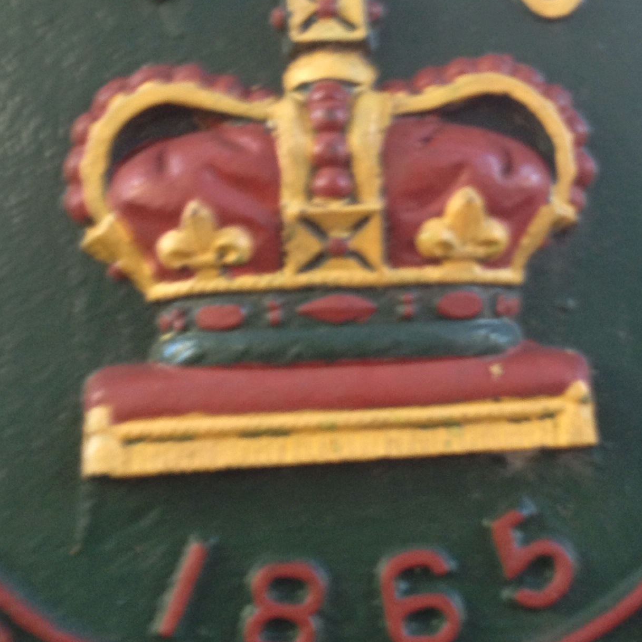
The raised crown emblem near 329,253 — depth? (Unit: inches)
31.1 inches

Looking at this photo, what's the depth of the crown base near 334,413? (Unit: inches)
30.5 inches

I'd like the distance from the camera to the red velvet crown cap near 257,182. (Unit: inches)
31.2 inches

